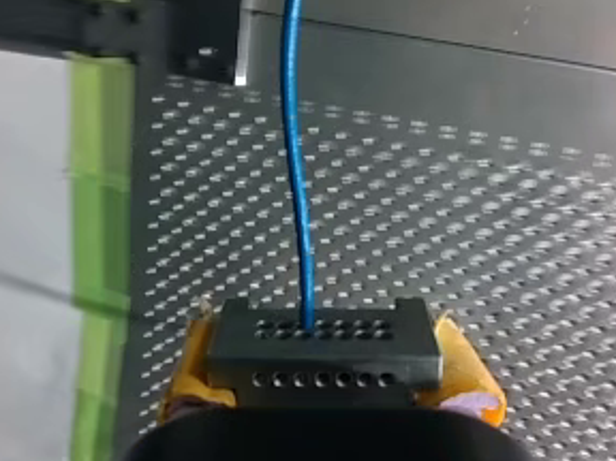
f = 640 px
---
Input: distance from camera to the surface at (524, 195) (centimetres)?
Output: 43.8 centimeters.
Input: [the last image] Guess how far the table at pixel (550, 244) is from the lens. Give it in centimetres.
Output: 44.3 centimeters.
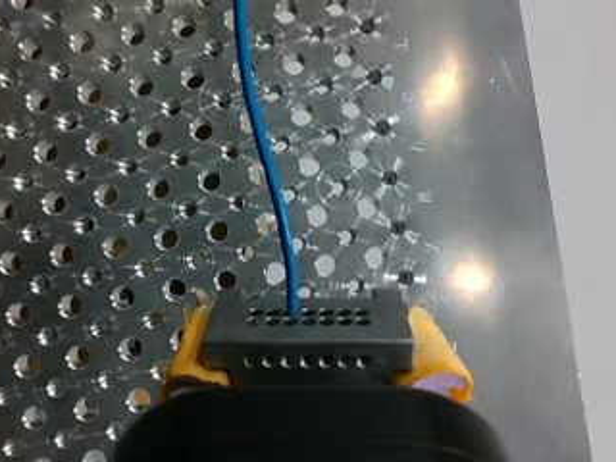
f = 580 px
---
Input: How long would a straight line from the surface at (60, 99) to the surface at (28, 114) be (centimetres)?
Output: 1.4 centimeters.
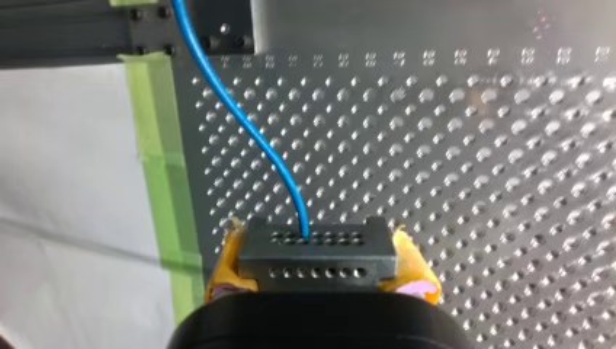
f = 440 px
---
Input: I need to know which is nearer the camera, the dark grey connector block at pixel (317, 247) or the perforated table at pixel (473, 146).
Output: The dark grey connector block.
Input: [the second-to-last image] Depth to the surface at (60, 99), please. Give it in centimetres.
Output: 22.5 centimeters.
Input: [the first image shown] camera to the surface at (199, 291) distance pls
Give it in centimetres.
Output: 52.4 centimeters.
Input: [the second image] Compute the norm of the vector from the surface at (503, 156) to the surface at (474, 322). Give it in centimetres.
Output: 6.6 centimeters.
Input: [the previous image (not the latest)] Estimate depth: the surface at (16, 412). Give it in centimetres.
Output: 22.0 centimeters.
